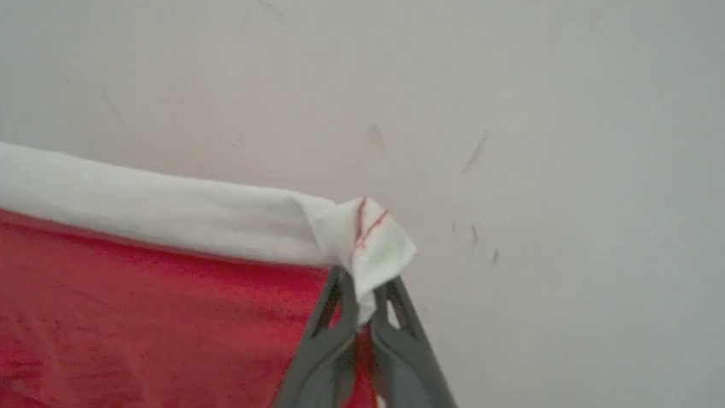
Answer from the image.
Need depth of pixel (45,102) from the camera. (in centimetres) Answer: 31.8
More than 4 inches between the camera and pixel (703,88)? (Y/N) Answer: Y
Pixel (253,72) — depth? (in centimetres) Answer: 26.8
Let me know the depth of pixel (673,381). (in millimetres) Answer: 294
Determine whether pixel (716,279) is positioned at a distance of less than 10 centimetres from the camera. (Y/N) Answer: N
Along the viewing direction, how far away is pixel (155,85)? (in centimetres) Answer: 28.9
